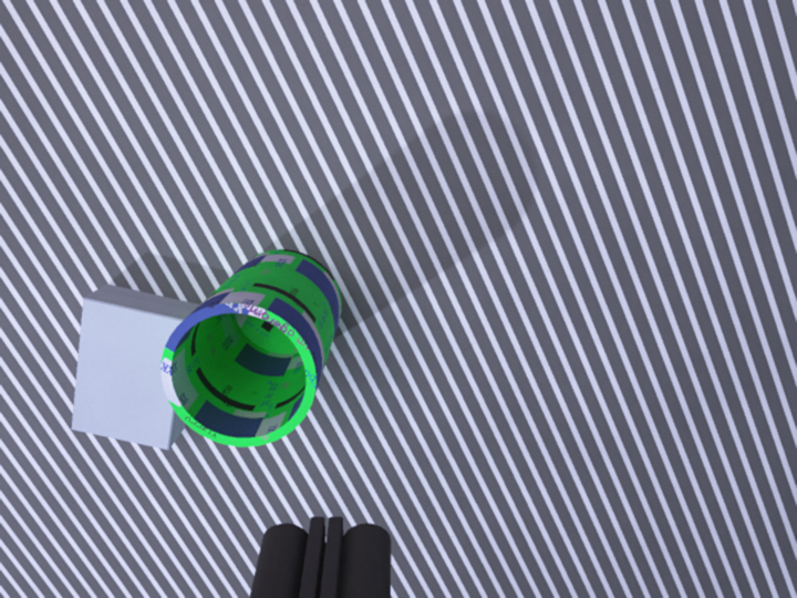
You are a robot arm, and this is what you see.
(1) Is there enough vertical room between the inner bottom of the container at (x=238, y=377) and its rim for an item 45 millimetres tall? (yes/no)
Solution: Yes.
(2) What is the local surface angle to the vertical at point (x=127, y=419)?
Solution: Approx. 90°.
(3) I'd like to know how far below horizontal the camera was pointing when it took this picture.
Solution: Approx. 73°.
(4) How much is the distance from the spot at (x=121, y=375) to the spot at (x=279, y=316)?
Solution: Approx. 139 millimetres.
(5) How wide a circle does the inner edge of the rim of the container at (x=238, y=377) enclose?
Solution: Approx. 56 millimetres.
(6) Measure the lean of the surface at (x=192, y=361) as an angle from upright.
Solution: Approx. 0°.
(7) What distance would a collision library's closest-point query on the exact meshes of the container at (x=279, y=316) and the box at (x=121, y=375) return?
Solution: Approx. 14 millimetres.
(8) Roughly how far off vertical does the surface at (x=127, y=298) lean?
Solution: Approx. 0°.
